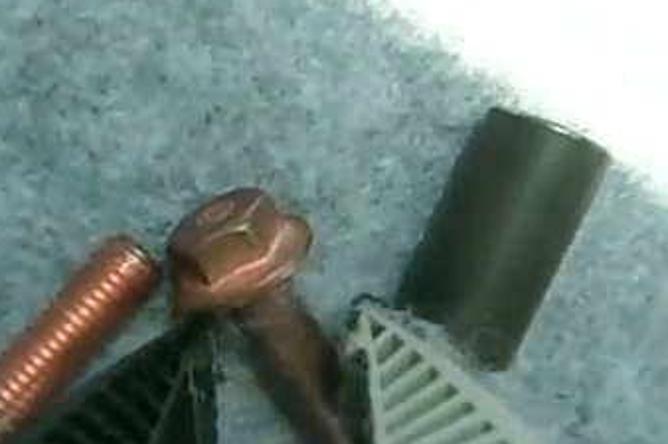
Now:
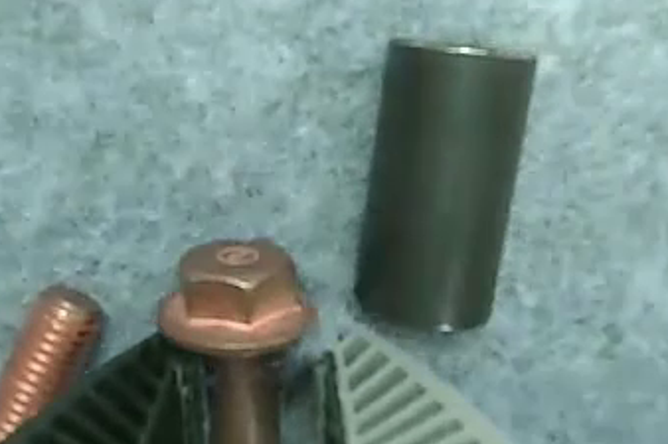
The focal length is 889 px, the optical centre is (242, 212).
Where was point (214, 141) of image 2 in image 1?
[312, 146]
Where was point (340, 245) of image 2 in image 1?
[389, 270]
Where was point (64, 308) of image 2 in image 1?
[127, 259]
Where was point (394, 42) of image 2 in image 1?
[494, 107]
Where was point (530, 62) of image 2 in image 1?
[601, 154]
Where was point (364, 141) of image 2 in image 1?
[435, 186]
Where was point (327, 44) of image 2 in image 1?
[432, 94]
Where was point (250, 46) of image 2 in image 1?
[368, 74]
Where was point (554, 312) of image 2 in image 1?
[542, 383]
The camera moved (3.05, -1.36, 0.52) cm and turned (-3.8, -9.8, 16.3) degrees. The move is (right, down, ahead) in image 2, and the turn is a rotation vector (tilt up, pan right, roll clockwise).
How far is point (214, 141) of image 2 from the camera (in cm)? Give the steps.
Same point in image 1: (312, 146)
Lens distortion: small
Without the rotation = (312, 146) rotated by (3.8, 9.8, -16.3) degrees = (437, 45)
Disparity in x = 437 − 214 = 223 px
Pixels from centre = 437 − 242 = 195 px
Depth = (focal length × move right − pixels from centre × move ahead) ÷ disparity = (889 × 3.05 − 195 × 0.52) ÷ 223 = (2711.45 − 101.4) ÷ 223 = 2610.05 ÷ 223 = 11.7 cm
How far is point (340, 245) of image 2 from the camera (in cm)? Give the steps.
Same point in image 1: (389, 270)
Lens distortion: small
Without the rotation = (389, 270) rotated by (3.8, 9.8, -16.3) degrees = (552, 145)
Disparity in x = 552 − 340 = 212 px
Pixels from centre = 552 − 242 = 310 px
Depth = (focal length × move right − pixels from centre × move ahead) ÷ disparity = (889 × 3.05 − 310 × 0.52) ÷ 212 = (2711.45 − 161.2) ÷ 212 = 2550.25 ÷ 212 = 12.0 cm
